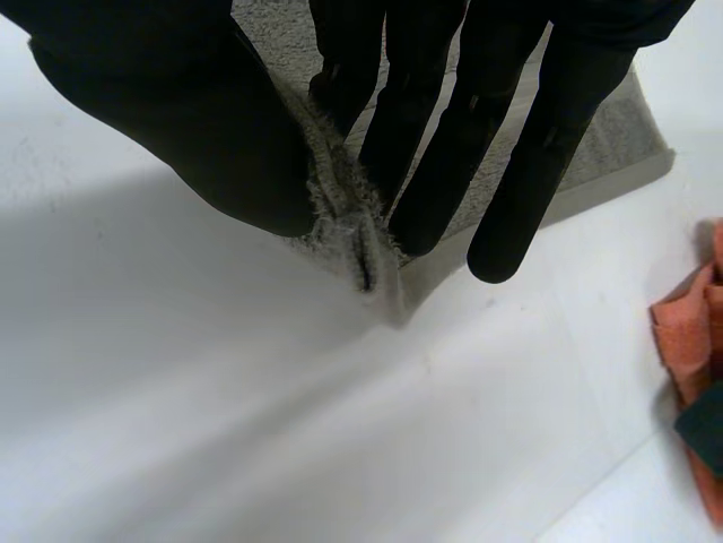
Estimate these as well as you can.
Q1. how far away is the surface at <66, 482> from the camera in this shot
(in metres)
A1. 0.171m or so.

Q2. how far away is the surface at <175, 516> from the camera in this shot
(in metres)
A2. 0.184m or so.

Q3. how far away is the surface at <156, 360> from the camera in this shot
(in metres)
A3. 0.187m or so.

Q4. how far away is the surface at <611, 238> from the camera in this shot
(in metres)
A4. 0.311m or so.

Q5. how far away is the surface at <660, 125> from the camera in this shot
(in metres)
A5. 0.353m or so.

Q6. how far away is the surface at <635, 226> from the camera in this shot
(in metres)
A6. 0.323m or so.

